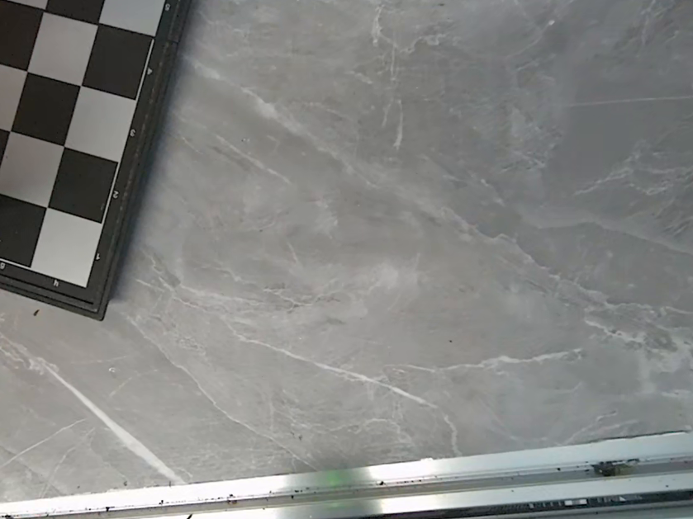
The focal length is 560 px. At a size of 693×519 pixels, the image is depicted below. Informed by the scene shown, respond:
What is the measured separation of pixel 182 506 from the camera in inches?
12.33

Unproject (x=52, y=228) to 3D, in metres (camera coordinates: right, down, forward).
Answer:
(-0.174, -0.018, 0.303)

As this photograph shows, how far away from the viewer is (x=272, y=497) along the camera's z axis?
31.8 centimetres

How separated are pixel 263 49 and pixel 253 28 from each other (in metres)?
0.01

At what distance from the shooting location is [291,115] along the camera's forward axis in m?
0.34

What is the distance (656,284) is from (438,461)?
150 millimetres

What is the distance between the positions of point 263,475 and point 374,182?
174 mm

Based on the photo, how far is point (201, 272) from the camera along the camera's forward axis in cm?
32.6

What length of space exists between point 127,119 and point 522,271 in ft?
0.79

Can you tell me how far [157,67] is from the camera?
0.32 meters

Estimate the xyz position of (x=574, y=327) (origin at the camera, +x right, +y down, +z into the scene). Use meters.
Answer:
(0.122, 0.036, 0.338)

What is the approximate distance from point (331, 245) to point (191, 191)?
3.58 inches

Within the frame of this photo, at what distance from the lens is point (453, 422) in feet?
1.08

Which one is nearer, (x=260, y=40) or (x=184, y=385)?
(x=184, y=385)

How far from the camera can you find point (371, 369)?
32.8cm

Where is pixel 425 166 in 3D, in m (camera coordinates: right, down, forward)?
(0.042, -0.051, 0.342)

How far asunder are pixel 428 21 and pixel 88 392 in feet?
0.96

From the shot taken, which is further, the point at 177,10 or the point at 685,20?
the point at 685,20

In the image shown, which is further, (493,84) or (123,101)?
(493,84)

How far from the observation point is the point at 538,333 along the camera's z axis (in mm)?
337

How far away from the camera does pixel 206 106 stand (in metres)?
0.34
